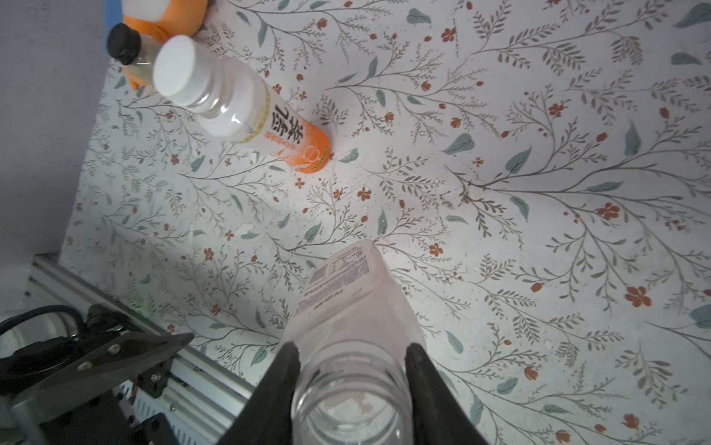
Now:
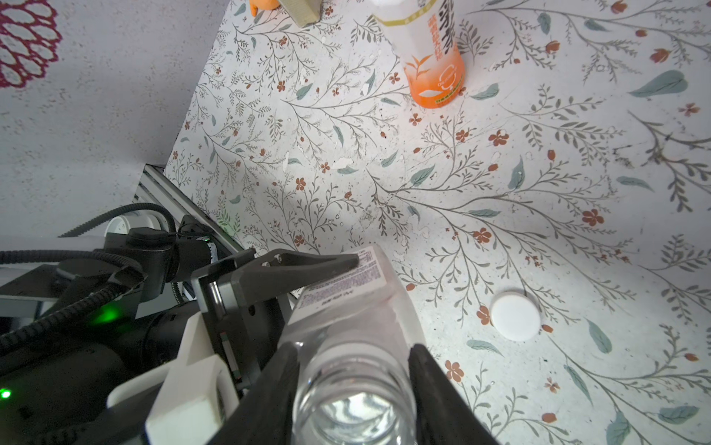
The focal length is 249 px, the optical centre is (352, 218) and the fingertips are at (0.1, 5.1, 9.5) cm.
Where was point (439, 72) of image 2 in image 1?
[301, 152]
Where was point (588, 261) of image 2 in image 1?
[438, 284]
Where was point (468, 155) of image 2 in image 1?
[345, 210]
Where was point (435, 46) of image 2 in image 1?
[282, 145]
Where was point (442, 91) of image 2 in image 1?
[311, 163]
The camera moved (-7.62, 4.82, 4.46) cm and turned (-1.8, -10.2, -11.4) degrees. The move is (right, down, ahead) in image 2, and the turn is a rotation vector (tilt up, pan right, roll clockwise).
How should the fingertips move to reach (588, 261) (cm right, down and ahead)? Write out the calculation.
Same point in image 1: (438, 284)
Lens distortion: small
Without the rotation = (438, 284) rotated by (1.8, 10.2, 11.4) degrees = (474, 302)
Disparity in x = 474 - 588 = -114 px
Pixels from centre = 474 - 352 = 122 px
Depth = (focal length * move right - pixels from centre * move ahead) / disparity = (249 * (-7.62) - 122 * 4.46) / (-114) = (-1897.38 - 544.12) / (-114) = -2441.5 / (-114) = 21.4 cm
Right of the camera ≈ 20.4 cm
Down from the camera ≈ 3.5 cm
Offset = (right, down, depth) - fingertips = (20.4, 3.5, 21.4) - (0.1, 5.1, 9.5) = (20.3, -1.6, 11.9) cm
Would the fingertips close on that exact spot? no
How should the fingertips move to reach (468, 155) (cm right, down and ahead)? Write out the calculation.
Same point in image 1: (345, 210)
Lens distortion: small
Without the rotation = (345, 210) rotated by (1.8, 10.2, 11.4) degrees = (392, 205)
Disparity in x = 392 - 468 = -76 px
Pixels from centre = 392 - 352 = 40 px
Depth = (focal length * move right - pixels from centre * move ahead) / disparity = (249 * (-7.62) - 40 * 4.46) / (-76) = (-1897.38 - 178.4) / (-76) = -2075.78 / (-76) = 27.3 cm
Right of the camera ≈ 12.8 cm
Down from the camera ≈ -6.5 cm
Offset = (right, down, depth) - fingertips = (12.8, -6.5, 27.3) - (0.1, 5.1, 9.5) = (12.7, -11.6, 17.8) cm
Would the fingertips close on that exact spot? no
